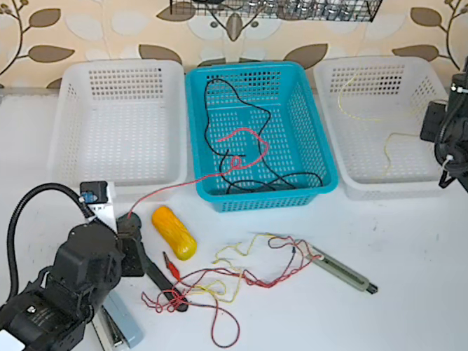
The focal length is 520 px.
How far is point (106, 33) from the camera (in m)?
1.137
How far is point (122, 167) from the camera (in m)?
1.094
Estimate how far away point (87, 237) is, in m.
0.608
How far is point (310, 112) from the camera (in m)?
1.057
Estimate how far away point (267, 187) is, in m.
1.052
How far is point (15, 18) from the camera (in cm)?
111.0
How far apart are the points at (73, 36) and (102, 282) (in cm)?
67.9
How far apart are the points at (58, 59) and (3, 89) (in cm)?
18.8
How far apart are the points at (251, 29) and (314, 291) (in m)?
0.561
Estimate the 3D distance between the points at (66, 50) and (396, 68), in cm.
74.7
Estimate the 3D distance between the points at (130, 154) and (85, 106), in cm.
17.1
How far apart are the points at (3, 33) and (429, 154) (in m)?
0.953
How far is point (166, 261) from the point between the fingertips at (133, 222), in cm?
16.9
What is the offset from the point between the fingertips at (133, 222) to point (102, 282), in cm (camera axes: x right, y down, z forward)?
-1.3, 4.4, -18.9
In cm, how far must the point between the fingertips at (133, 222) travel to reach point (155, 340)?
21.3
